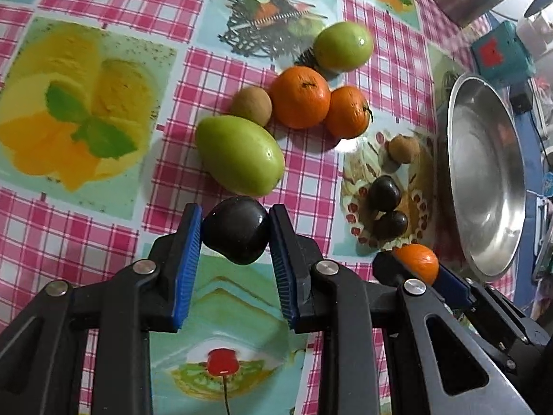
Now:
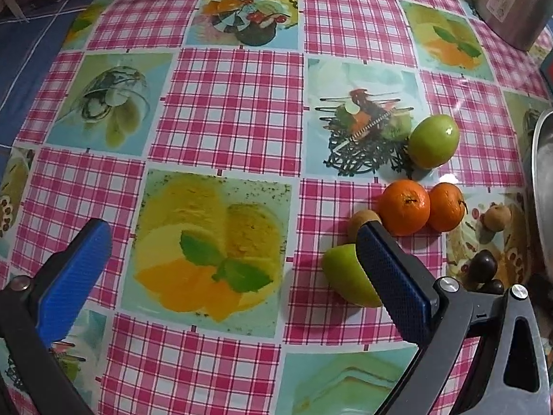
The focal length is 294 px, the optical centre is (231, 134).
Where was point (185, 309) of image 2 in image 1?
[37, 171]
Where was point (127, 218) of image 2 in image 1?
[0, 66]
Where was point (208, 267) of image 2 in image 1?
[69, 123]
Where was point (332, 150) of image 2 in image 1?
[230, 28]
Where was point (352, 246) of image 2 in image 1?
[233, 119]
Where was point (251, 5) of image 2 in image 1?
out of view
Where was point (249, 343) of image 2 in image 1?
[102, 223]
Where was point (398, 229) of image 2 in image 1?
[290, 117]
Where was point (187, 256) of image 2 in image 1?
[50, 109]
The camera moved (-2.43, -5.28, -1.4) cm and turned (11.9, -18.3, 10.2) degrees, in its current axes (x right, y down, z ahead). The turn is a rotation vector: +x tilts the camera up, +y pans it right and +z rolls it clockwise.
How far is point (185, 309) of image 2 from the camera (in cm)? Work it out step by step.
In image 1: (37, 171)
Lens distortion: too large to triangulate
Depth by eye: about 18.0 cm
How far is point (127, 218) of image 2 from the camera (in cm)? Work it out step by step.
In image 1: (0, 66)
Lens distortion: too large to triangulate
Depth by eye: about 21.6 cm
